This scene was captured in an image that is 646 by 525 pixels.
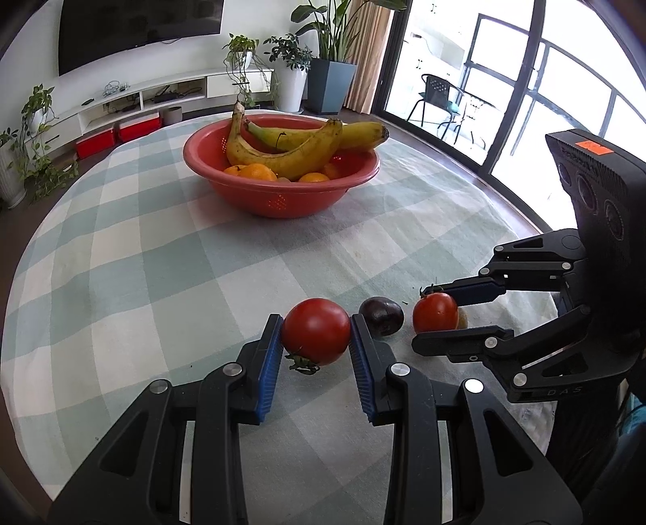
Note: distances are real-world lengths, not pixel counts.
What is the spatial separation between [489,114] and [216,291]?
3245 mm

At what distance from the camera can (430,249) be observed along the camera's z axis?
0.244m

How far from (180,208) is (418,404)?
257mm

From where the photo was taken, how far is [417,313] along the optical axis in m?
0.156

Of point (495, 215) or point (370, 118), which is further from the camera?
point (370, 118)

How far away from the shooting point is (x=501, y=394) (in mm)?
135

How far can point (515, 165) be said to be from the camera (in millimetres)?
1556

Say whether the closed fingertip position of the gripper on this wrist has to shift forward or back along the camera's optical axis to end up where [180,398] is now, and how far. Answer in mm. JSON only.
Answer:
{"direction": "back", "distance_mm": 64}

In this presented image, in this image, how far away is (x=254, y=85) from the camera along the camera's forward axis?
61.63 inches

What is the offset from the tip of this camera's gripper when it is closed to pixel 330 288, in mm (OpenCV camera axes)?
(12, -12, 62)

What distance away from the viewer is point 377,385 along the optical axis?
0.076 metres

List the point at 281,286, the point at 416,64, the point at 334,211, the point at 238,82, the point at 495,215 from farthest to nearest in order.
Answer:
the point at 416,64, the point at 238,82, the point at 495,215, the point at 334,211, the point at 281,286

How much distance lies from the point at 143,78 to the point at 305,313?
2.275 metres

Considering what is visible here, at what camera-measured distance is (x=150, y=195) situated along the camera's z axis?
0.779 ft

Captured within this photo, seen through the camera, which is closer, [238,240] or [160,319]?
[160,319]

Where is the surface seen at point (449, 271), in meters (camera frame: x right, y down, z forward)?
(0.135, 0.013, 0.225)

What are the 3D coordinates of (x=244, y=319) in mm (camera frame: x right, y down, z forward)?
(-48, 41, 163)

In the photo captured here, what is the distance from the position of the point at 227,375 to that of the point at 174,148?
380mm

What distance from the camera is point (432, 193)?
327 millimetres

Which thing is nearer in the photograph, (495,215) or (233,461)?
(233,461)

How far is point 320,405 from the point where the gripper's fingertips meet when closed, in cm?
5.3

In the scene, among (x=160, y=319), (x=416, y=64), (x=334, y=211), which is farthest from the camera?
(x=416, y=64)

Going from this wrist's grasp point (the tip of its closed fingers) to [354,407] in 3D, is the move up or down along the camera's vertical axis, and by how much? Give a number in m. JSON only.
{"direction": "down", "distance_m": 0.056}

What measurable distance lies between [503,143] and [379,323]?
225.8 cm

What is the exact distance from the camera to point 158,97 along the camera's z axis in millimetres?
1338

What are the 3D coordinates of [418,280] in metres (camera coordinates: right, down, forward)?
(0.093, 0.020, 0.212)

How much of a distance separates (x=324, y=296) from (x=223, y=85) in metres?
1.927
